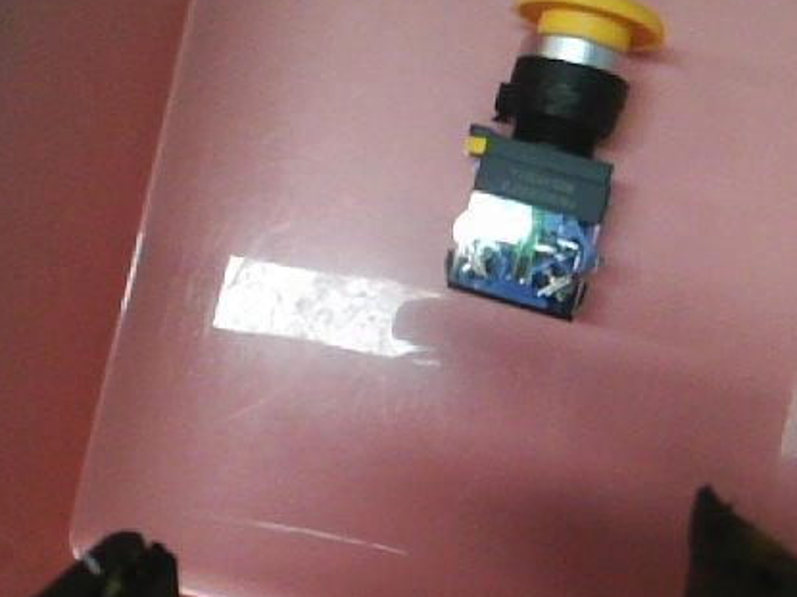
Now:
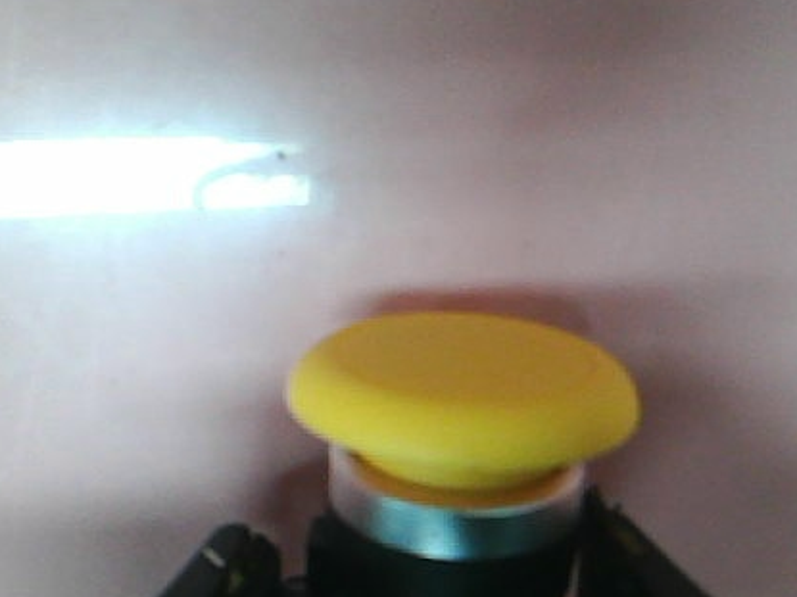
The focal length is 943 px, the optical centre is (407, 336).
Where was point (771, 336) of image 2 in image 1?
[767, 122]
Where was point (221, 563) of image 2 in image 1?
on the gripper
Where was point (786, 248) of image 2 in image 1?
[784, 78]
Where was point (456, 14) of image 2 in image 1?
out of view
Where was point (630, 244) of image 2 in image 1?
[706, 55]
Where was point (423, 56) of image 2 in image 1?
out of view
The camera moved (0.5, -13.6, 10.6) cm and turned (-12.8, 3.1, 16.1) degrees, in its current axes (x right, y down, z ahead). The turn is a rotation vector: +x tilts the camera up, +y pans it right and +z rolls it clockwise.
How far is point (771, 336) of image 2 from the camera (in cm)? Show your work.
In image 1: (767, 122)
Lens distortion: small
Without the rotation = (767, 122) rotated by (12.8, -3.1, -16.1) degrees = (631, -202)
Disparity in y = -202 − 336 = -538 px
Pixels from centre = -202 − 336 = -538 px
Depth = (focal length × move down − pixels from centre × move ahead) / disparity = (943 × (-13.6) − (-538) × 10.6) / (-538) = (-12824.8 − (-5702.8)) / (-538) = -7122 / (-538) = 13.2 cm
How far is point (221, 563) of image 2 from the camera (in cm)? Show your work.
In image 1: it moves with the camera, so can't triangulate
Depth by eye ≈ 10.1 cm
